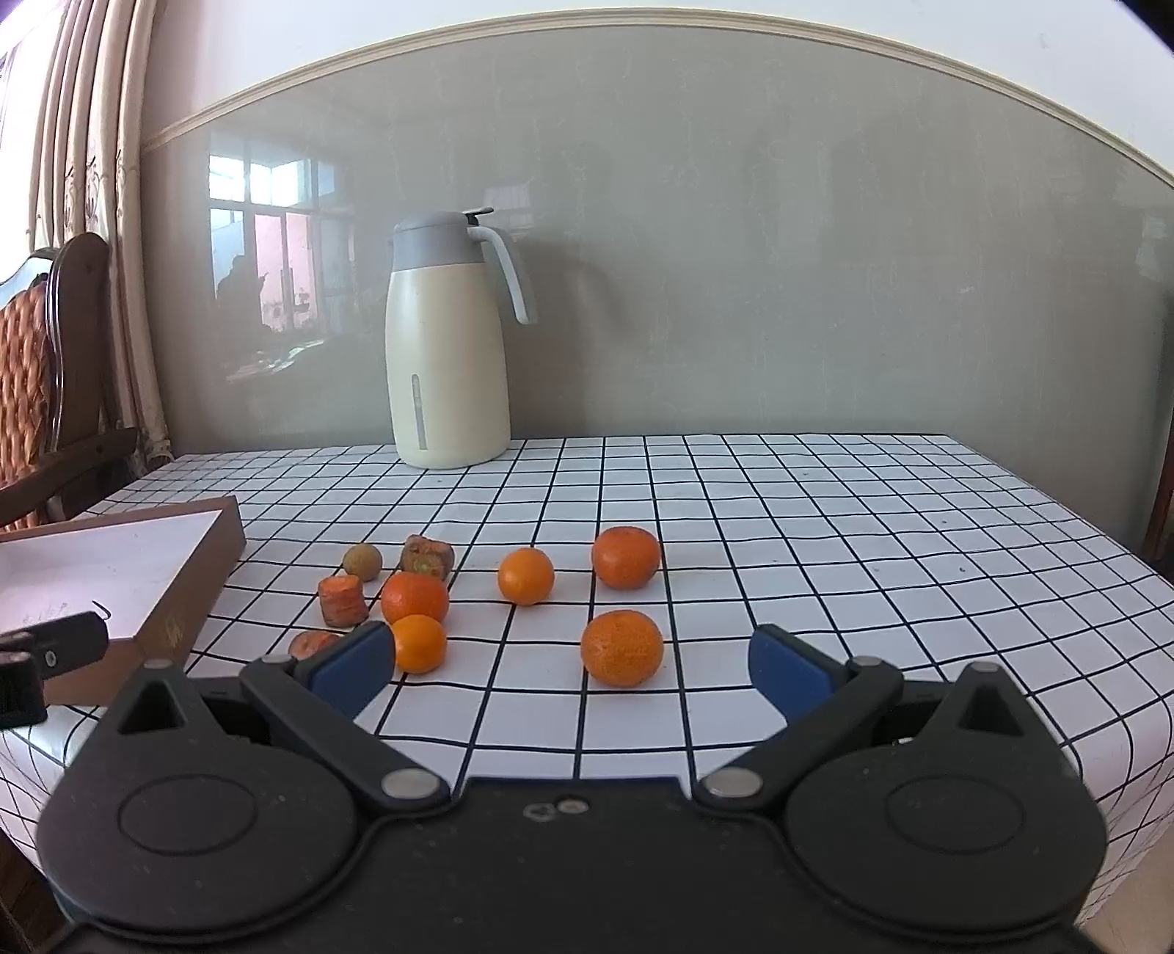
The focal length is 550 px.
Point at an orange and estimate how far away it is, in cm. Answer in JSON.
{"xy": [621, 647], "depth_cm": 24.7}
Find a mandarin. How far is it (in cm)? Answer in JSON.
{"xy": [409, 594], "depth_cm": 29.3}
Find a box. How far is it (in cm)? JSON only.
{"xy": [152, 571], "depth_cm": 36.3}
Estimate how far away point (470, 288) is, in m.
0.53
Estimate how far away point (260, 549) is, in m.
0.41
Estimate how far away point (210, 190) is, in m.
0.60
